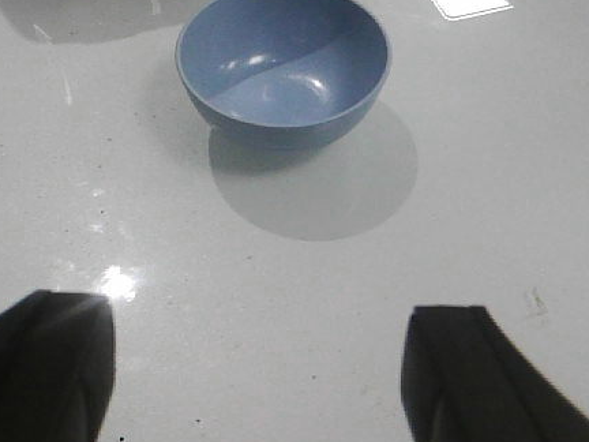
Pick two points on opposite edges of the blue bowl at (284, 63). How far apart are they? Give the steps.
Physical size ≈ 13.0 cm
Edges: (177, 66), (387, 66)
Size in the image = 387 − 177 = 210 px
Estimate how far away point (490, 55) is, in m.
0.493
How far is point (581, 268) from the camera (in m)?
0.383
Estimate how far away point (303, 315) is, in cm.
37.0
